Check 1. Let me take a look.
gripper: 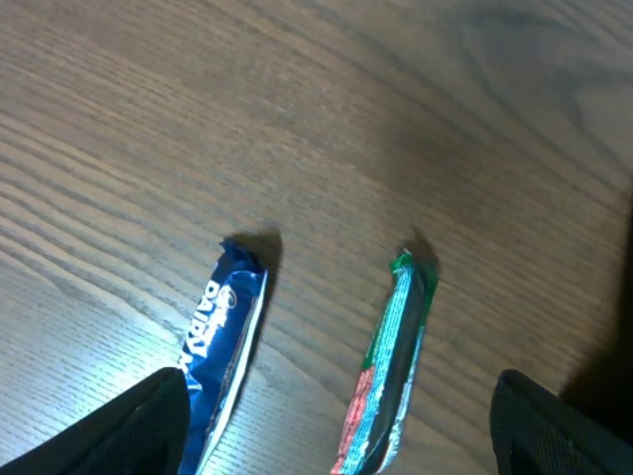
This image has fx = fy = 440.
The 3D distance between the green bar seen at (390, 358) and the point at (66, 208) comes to 210 mm.
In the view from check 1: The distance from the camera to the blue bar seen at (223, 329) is 244 mm.
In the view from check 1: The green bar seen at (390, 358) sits 240 mm from the camera.
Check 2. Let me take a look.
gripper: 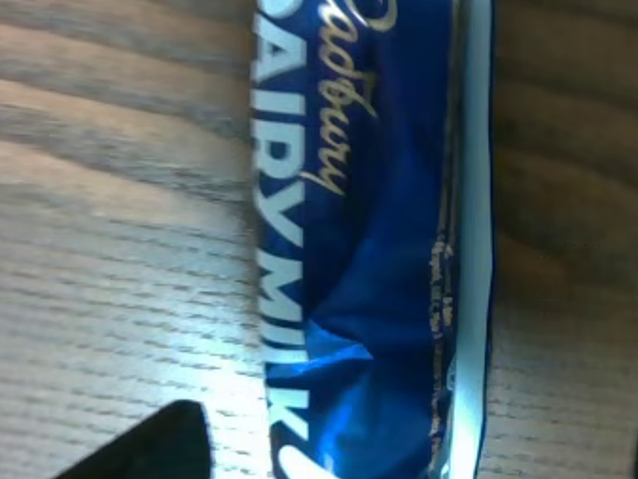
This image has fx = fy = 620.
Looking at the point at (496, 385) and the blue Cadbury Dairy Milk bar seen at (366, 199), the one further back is the point at (496, 385).
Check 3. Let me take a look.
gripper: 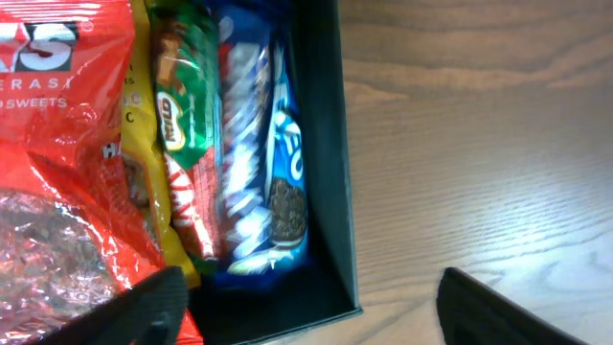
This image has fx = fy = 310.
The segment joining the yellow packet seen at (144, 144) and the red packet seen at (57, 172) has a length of 44 mm.
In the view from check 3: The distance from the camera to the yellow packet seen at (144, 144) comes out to 144 mm.
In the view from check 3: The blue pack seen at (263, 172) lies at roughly 166 mm from the camera.
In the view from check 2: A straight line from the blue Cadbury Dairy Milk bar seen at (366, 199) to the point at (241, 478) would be 74 mm long.
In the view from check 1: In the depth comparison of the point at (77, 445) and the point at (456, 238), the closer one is the point at (77, 445).
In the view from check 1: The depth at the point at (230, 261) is 250 mm.
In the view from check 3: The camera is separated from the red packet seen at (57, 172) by 103 mm.
